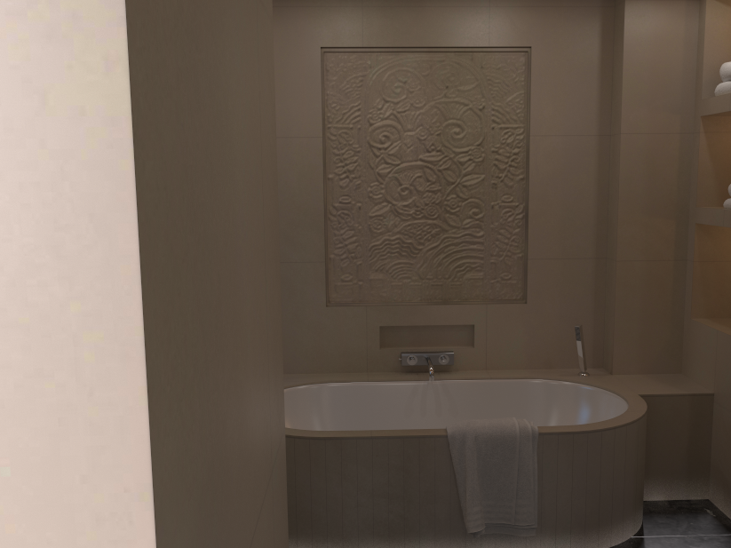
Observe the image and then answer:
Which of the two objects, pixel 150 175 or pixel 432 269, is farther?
pixel 432 269

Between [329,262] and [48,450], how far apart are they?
3.71 m

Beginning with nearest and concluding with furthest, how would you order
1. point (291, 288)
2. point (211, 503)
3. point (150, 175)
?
point (150, 175), point (211, 503), point (291, 288)

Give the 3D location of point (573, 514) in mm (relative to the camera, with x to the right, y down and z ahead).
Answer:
(863, 1000, 3218)

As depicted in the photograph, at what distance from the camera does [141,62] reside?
461mm

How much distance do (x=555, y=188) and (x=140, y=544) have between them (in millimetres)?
3858

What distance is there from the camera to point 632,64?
389 centimetres

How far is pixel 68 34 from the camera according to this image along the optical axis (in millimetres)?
433

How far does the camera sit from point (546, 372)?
415cm

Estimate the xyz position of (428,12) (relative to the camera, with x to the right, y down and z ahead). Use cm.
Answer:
(32, -131, 399)

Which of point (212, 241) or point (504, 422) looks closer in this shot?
point (212, 241)

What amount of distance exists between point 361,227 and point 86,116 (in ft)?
12.2

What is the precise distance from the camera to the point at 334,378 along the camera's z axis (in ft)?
13.4

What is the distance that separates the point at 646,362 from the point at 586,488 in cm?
110

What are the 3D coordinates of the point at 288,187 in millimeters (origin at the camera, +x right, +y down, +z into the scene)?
(-397, -443, 4090)

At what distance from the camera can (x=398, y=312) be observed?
13.7ft

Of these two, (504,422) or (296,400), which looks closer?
(504,422)

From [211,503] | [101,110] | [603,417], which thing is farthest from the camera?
[603,417]

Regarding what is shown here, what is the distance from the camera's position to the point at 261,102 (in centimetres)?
104

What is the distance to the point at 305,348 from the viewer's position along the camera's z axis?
13.8ft

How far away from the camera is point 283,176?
409cm

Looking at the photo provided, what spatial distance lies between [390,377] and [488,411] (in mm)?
534

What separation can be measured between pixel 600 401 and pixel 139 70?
3696 mm
